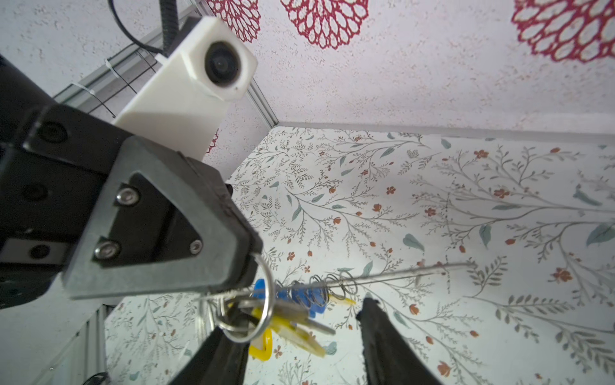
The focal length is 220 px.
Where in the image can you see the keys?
(299, 333)

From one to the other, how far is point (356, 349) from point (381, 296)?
0.068 m

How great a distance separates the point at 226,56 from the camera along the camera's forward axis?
0.400 ft

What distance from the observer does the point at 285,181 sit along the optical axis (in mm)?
546

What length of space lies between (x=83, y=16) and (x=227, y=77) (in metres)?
0.623

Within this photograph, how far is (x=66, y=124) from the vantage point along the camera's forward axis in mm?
84

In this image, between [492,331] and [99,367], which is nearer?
[492,331]

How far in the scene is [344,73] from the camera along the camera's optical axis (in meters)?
0.499

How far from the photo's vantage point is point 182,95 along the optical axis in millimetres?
122

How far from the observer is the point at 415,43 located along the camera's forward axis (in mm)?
369

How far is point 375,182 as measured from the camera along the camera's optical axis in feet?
1.345

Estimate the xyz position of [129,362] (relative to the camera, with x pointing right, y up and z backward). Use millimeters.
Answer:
(-349, -324, -424)

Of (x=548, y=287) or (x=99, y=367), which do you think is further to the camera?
(x=99, y=367)

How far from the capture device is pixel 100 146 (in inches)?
3.58

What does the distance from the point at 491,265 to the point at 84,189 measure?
0.366 m

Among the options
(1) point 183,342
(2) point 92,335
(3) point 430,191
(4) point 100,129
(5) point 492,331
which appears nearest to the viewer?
(4) point 100,129

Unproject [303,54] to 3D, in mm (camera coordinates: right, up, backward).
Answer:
(-6, 305, -528)

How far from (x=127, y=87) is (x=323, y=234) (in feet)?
1.872
